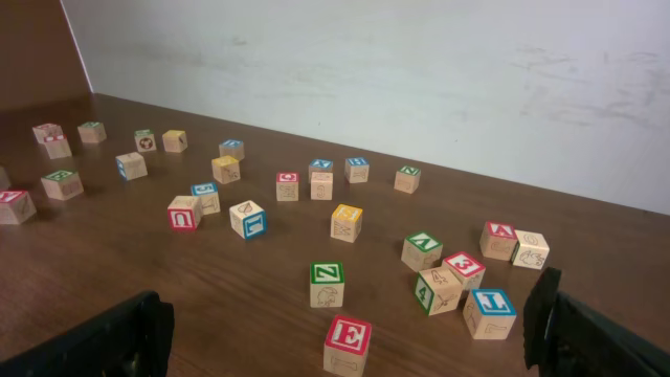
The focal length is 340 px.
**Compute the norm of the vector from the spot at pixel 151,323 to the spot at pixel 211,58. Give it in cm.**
75.5

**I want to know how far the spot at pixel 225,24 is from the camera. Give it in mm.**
686

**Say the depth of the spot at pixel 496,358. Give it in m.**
0.280

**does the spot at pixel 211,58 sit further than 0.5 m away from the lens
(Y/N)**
Y

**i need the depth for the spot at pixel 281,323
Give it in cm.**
30.2

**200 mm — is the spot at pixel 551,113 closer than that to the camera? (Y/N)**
N

